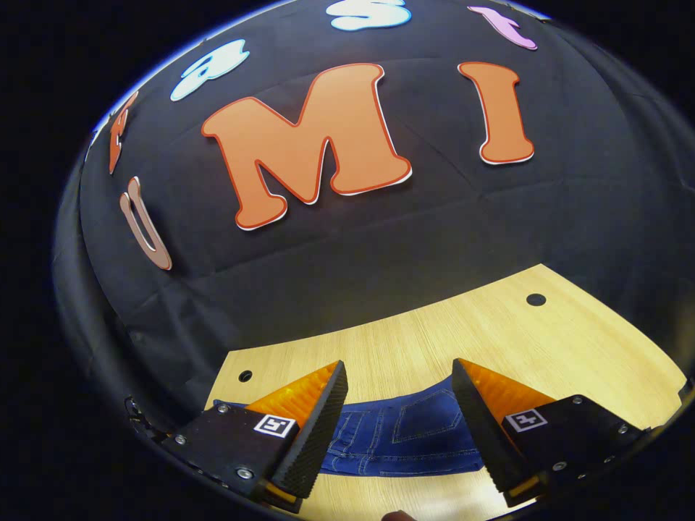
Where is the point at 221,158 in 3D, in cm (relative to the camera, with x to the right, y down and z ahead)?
(-25.8, -22.2, 36.7)

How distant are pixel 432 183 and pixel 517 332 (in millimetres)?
422

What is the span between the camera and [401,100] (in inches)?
12.63

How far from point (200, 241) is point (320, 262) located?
29.9 cm

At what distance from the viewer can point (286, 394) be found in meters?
0.10

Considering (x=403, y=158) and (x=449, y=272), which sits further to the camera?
(x=449, y=272)

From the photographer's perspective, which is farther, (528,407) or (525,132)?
(525,132)

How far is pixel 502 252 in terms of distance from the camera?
0.53 meters

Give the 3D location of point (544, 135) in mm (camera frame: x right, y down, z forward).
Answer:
(458, -366, 330)

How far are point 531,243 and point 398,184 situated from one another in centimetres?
45.7

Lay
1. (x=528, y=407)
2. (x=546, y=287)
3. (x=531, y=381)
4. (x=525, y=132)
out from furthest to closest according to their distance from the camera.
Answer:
(x=546, y=287) → (x=525, y=132) → (x=531, y=381) → (x=528, y=407)

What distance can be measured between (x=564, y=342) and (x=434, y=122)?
0.58m

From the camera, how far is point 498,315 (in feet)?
1.55

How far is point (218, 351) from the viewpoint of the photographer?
0.67 metres

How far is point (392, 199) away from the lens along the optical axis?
43.0cm

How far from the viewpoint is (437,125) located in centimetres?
34.7

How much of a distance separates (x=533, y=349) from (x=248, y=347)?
31.92 inches

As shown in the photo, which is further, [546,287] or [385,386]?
[546,287]

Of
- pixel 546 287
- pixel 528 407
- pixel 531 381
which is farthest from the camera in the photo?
pixel 546 287

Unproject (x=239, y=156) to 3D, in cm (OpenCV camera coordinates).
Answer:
(-21.6, -22.0, 36.8)

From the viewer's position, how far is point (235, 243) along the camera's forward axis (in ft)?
1.54

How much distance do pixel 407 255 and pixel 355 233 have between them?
0.446ft

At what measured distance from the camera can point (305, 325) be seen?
0.63 metres
